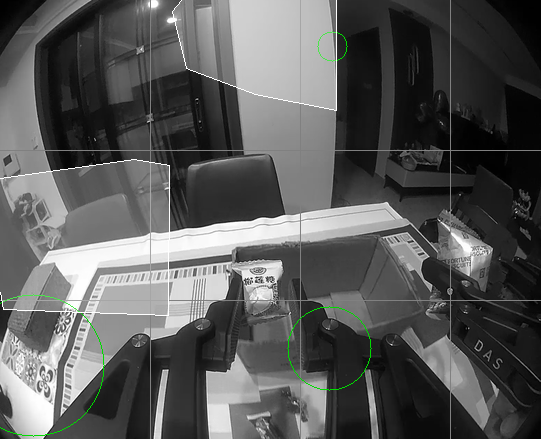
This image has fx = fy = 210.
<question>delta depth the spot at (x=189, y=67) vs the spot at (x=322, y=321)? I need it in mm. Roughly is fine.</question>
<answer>900 mm</answer>
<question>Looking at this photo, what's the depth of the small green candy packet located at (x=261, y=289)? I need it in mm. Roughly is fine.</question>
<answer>111 mm</answer>
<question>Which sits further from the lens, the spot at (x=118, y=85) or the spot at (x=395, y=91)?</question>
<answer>the spot at (x=395, y=91)</answer>
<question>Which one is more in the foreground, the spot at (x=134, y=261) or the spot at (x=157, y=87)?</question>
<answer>the spot at (x=134, y=261)</answer>
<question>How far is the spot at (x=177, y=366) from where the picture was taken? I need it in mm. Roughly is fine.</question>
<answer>49 mm</answer>
